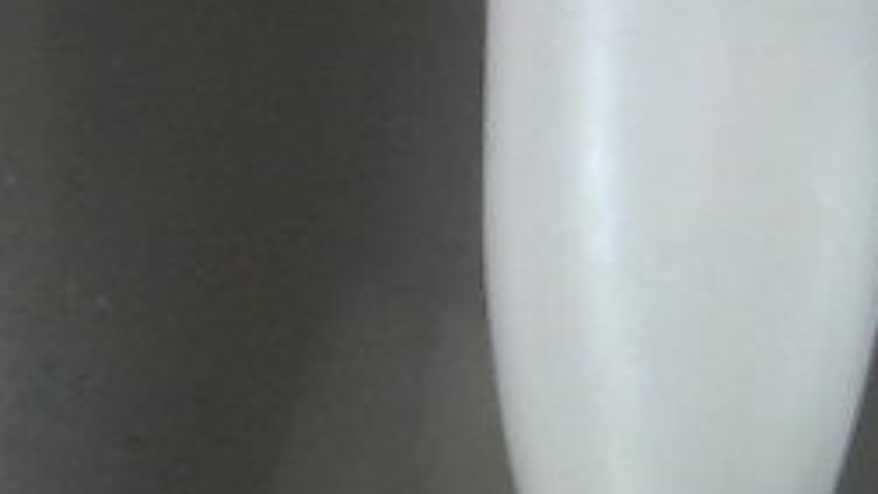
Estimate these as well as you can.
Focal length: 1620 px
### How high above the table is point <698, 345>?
Around 5.5 centimeters

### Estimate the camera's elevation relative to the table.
Around 19.5 centimeters

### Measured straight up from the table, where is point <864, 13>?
Around 5.2 centimeters

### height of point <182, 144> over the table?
Around 0.0 centimeters

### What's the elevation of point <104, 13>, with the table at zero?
Around 0.0 centimeters

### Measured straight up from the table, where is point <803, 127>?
Around 5.3 centimeters

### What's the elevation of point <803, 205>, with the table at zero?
Around 5.3 centimeters

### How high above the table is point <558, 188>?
Around 5.3 centimeters

